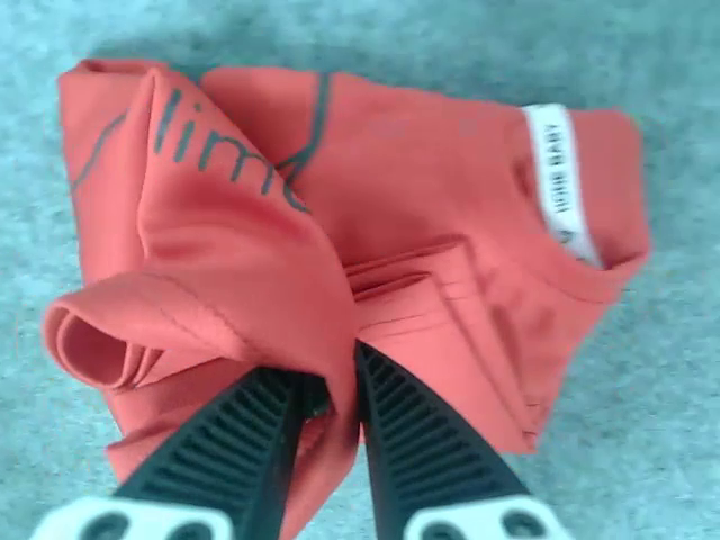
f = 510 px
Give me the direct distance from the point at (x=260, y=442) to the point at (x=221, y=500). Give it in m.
0.014 meters.
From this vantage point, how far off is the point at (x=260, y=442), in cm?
9.2 centimeters.
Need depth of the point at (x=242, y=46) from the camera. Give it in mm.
164 millimeters.
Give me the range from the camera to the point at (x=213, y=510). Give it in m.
0.077 meters.
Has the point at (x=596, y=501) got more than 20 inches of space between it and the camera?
No.
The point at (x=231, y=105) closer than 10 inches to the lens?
Yes.
